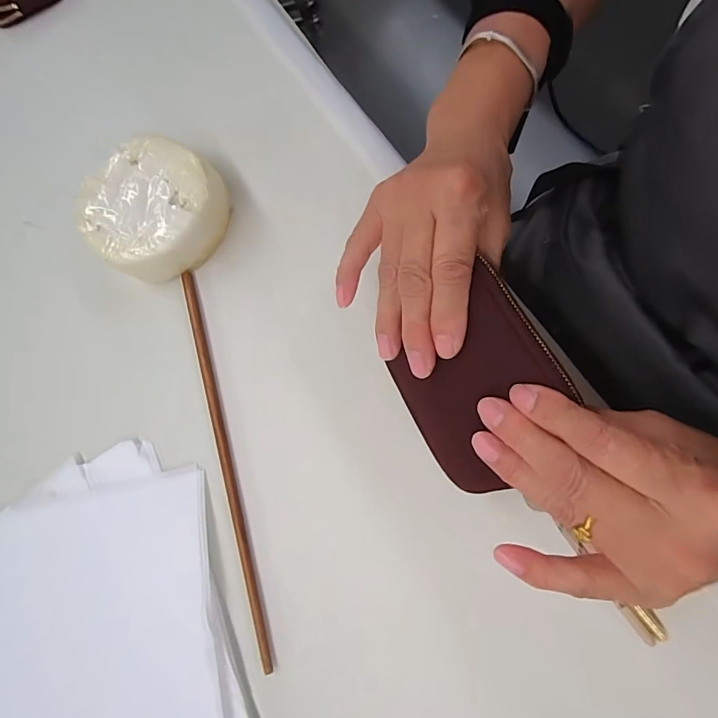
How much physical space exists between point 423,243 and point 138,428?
0.230 metres

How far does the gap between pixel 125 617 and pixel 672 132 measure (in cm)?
83.0

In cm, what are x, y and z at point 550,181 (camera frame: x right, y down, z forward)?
(17.5, -16.4, 35.5)

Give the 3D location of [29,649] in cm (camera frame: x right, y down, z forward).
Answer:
(-42.6, 37.1, 63.2)

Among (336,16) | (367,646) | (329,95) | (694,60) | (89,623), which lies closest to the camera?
(694,60)

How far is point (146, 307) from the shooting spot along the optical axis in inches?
12.29

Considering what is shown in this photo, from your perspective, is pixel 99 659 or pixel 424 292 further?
pixel 99 659

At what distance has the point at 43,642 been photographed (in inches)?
25.26

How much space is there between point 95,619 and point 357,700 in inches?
22.17

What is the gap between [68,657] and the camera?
0.630 meters

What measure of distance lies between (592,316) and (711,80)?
0.558 ft

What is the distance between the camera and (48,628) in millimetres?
655

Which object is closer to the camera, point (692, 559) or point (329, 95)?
point (692, 559)

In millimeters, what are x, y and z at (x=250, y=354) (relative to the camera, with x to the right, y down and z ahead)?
(-73, -6, 300)

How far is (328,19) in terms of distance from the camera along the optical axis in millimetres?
1224

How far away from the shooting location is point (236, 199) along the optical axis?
31.2 centimetres

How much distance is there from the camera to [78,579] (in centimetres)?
70.2

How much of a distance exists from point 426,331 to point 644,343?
16.8 cm

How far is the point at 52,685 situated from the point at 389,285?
2.311 feet

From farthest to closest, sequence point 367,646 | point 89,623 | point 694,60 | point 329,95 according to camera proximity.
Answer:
point 89,623, point 329,95, point 367,646, point 694,60

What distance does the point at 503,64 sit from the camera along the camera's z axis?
8.91 inches

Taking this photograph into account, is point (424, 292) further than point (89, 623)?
No

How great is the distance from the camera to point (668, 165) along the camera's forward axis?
0.179m
